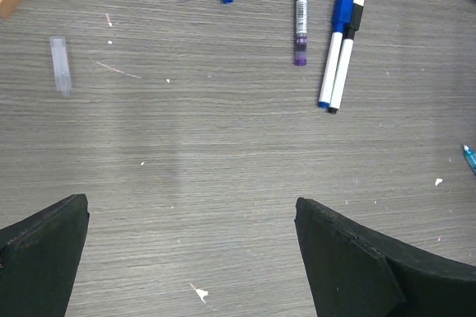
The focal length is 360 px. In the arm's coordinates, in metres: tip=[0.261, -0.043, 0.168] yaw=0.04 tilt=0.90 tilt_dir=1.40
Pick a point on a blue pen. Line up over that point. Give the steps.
Blue pen: at (469, 154)
Going straight down, the gripper lands at: (146, 182)
Error right in the image: about 0.349 m
Error up in the image: about 0.025 m
Image right, in the arm's axes = (cos(yaw), sin(yaw)) = (cos(0.04), sin(0.04)) = (0.999, 0.040)
Image up, in the arm's axes = (-sin(yaw), cos(yaw)) = (-0.040, 0.999)
Move = error right * image right + error up * image up = 0.349 * (0.999, 0.040) + 0.025 * (-0.040, 0.999) = (0.348, 0.039) m
Target = tip + move = (0.261, -0.043) + (0.348, 0.039) = (0.609, -0.004) m
Length of the move = sqrt(0.348^2 + 0.039^2) = 0.350 m
Lined up already (within 0.02 m)? 0.350 >= 0.02, so no
